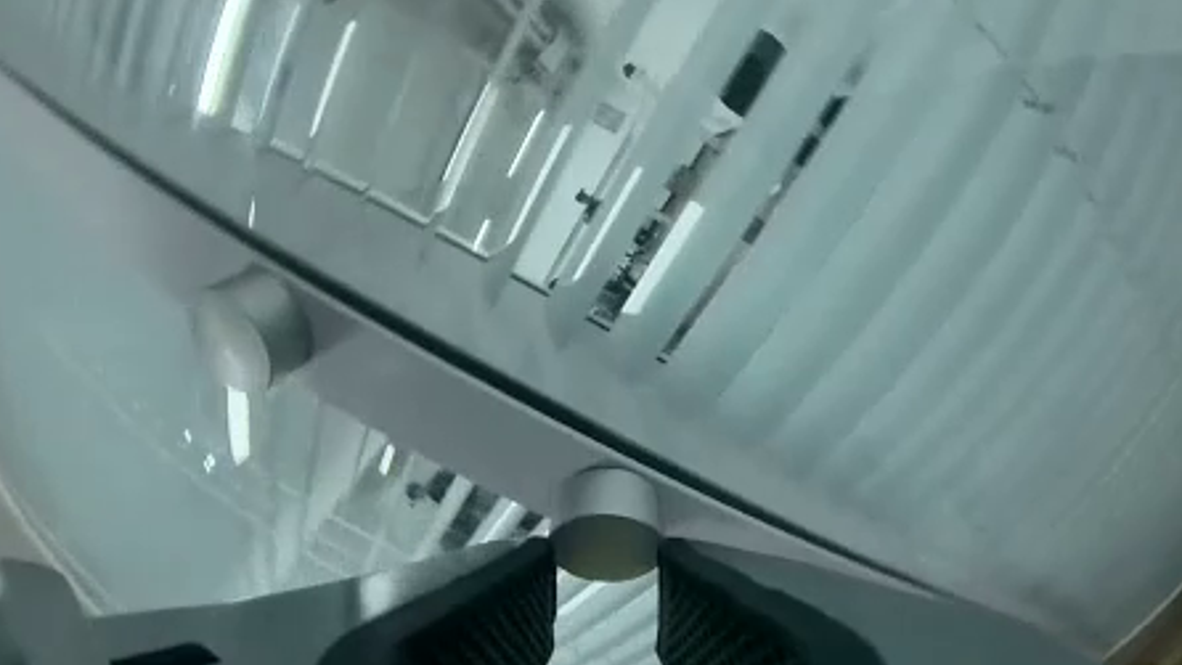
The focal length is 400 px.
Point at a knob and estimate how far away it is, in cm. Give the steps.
Location: (602, 528)
Opposite edges: (552, 524), (658, 524)
Apparent size = 658 − 552 = 106 px
Real size ≈ 2.8 cm
Depth = focal length × real size / apparent size = 400 × 2.8 / 106 = 10.6 cm
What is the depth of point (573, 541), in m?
0.099
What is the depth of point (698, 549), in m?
0.089
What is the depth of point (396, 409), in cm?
10.1
